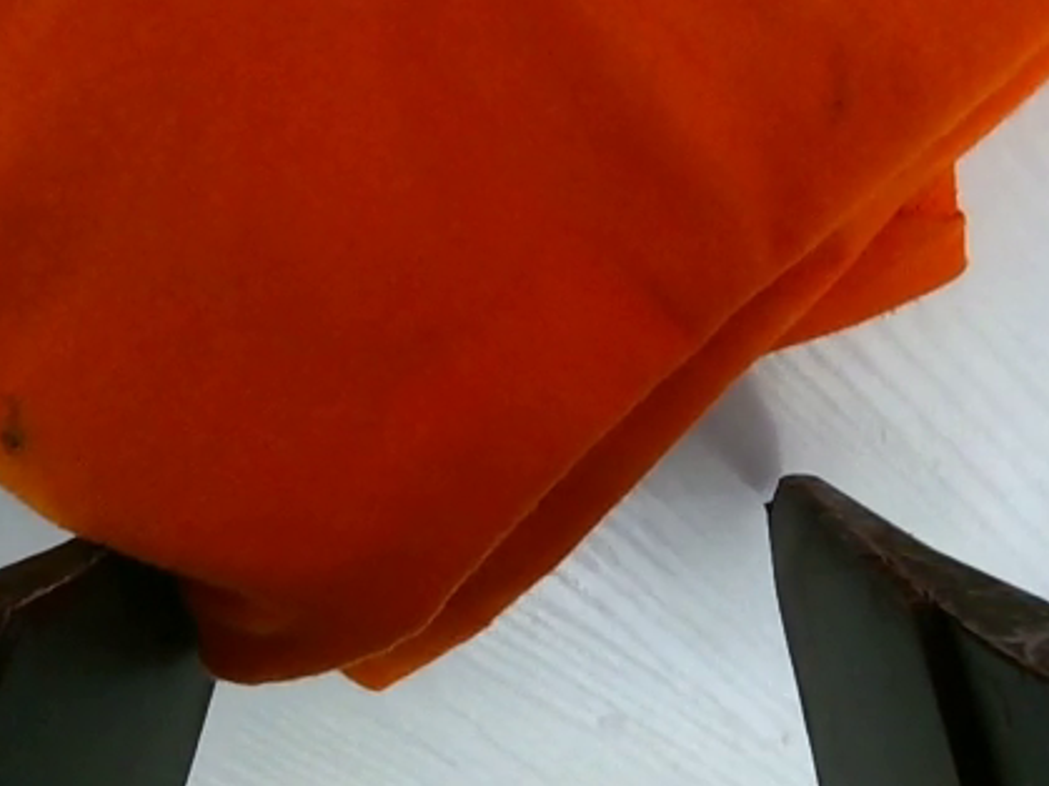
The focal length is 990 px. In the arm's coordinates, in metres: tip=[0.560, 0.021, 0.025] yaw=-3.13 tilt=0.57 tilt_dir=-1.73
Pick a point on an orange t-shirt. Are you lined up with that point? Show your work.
Orange t-shirt: pixel (384, 148)
Going straight down, the gripper lands at: (504, 495)
Gap right in the image ≈ -0.014 m
Gap up in the image ≈ 0.053 m
Image right, in the arm's axes = (cos(yaw), sin(yaw)) = (cos(-3.13), sin(-3.13)) = (-1.000, -0.012)
Image up, in the arm's axes = (-sin(yaw), cos(yaw)) = (0.012, -1.000)
Move = gap right × image right + gap up × image up = -0.014 × (-1.000, -0.012) + 0.053 × (0.012, -1.000) = (0.015, -0.053) m
Goal = tip + move = (0.560, 0.021) + (0.015, -0.053) = (0.575, -0.032) m
Length of the move = √(0.015² + (-0.053)²) = 0.055 m
Lined up (within 0.02 m)? 0.055 ≥ 0.02, so no
